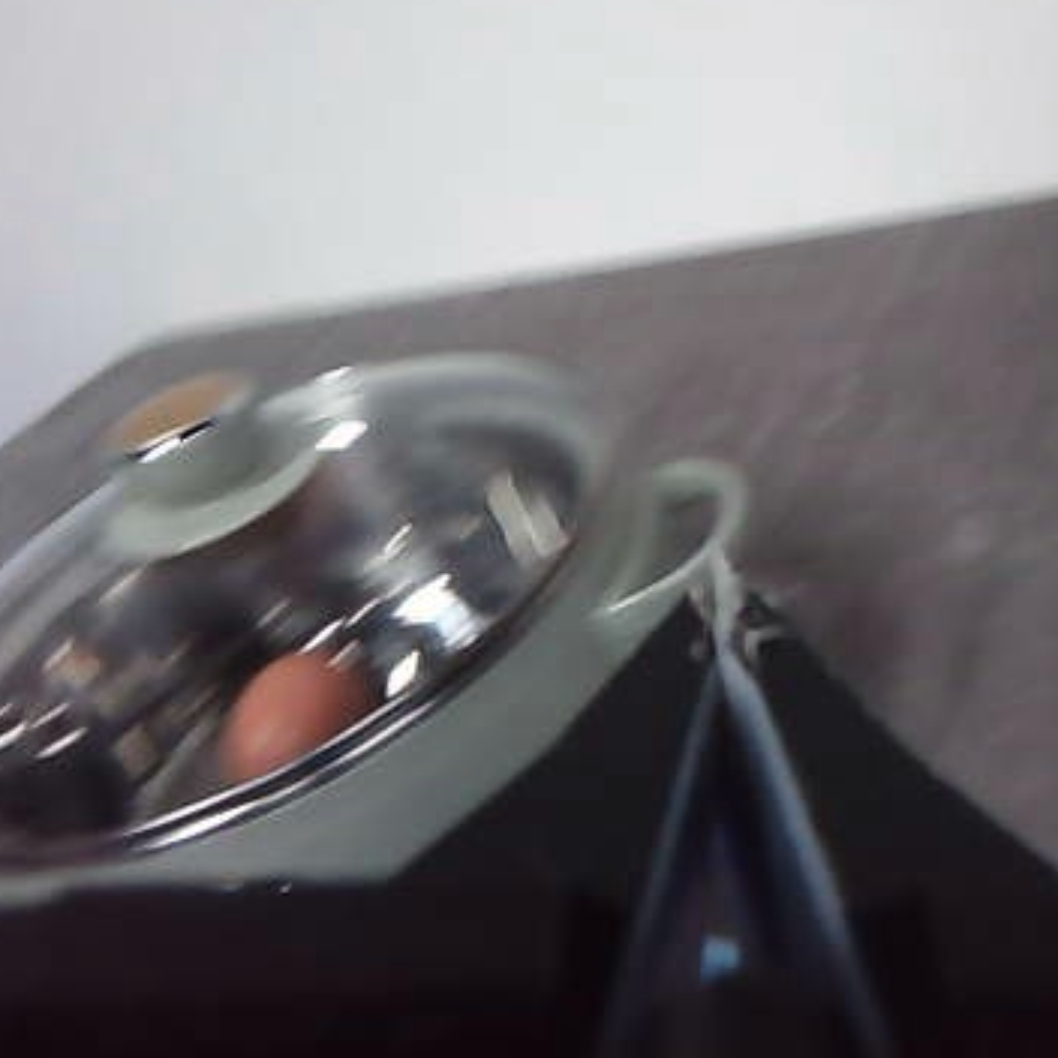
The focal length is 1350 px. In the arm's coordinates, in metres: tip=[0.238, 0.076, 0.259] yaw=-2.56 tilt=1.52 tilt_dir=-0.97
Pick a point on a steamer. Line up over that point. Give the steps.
Steamer: pixel (524, 698)
Spot straight below the gripper: below the image
Offset right in the image ≈ -0.089 m
Offset up in the image ≈ 0.177 m
Image right, in the arm's axes = (cos(yaw), sin(yaw)) = (cos(-2.56), sin(-2.56)) = (-0.836, -0.549)
Image up, in the arm's axes = (-sin(yaw), cos(yaw)) = (0.549, -0.836)
Move = offset right × image right + offset up × image up = -0.089 × (-0.836, -0.549) + 0.177 × (0.549, -0.836) = (0.172, -0.099) m
New position = tip + move = (0.238, 0.076) + (0.172, -0.099) = (0.410, -0.023) m
Distance to move = √(0.172² + (-0.099)²) = 0.198 m
Lined up to begin with (within 0.02 m)? 0.198 ≥ 0.02, so no
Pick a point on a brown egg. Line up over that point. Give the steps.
Brown egg: pixel (287, 710)
Spot straight below the gripper: below the image
Offset right in the image ≈ -0.191 m
Offset up in the image ≈ 0.246 m
Image right, in the arm's axes = (cos(yaw), sin(yaw)) = (cos(-2.56), sin(-2.56)) = (-0.836, -0.549)
Image up, in the arm's axes = (-sin(yaw), cos(yaw)) = (0.549, -0.836)
Move = offset right × image right + offset up × image up = -0.191 × (-0.836, -0.549) + 0.246 × (0.549, -0.836) = (0.295, -0.101) m
New position = tip + move = (0.238, 0.076) + (0.295, -0.101) = (0.533, -0.025) m
Distance to move = √(0.295² + (-0.101)²) = 0.312 m
Lined up to begin with (within 0.02 m)? 0.312 ≥ 0.02, so no
